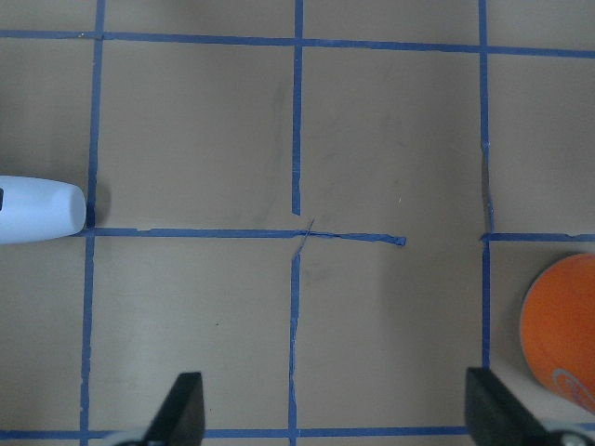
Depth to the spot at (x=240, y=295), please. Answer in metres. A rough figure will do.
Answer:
Roughly 0.52 m from the viewpoint.
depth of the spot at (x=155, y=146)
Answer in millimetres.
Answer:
Around 518 mm.
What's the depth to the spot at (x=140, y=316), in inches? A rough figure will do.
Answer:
Maybe 20 in.
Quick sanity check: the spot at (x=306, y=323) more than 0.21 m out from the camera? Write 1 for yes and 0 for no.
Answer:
1
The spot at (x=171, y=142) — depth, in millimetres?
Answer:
It's about 520 mm away.
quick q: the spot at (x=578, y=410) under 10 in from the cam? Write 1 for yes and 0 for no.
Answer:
0
